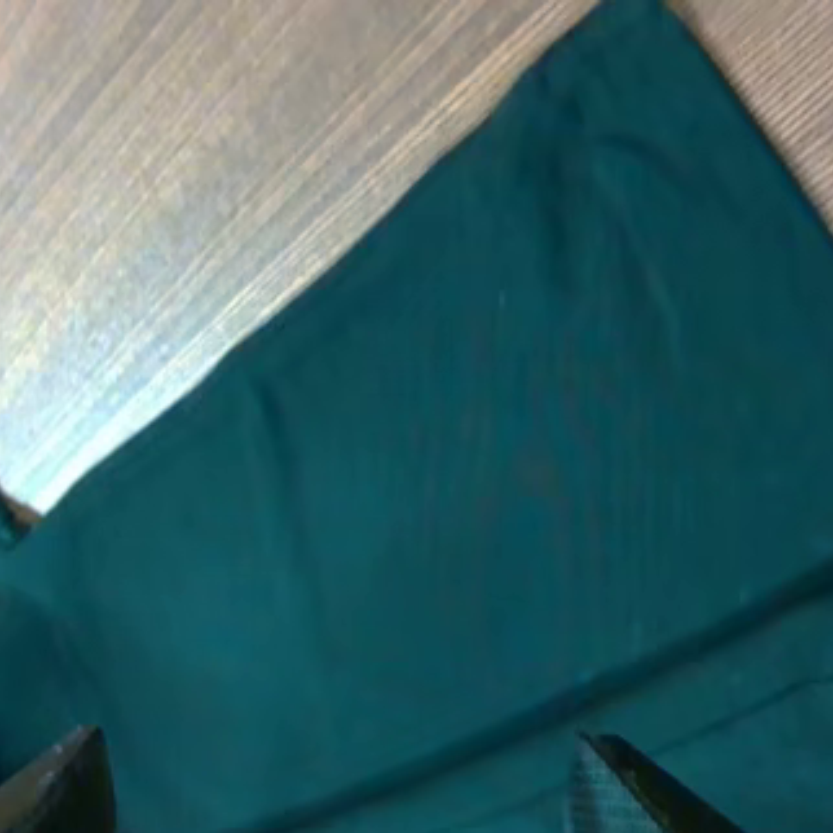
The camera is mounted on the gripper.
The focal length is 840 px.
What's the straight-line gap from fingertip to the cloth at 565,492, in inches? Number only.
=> 7.6
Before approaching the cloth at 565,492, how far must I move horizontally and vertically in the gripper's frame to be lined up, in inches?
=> 2.6 right, then 2.0 down
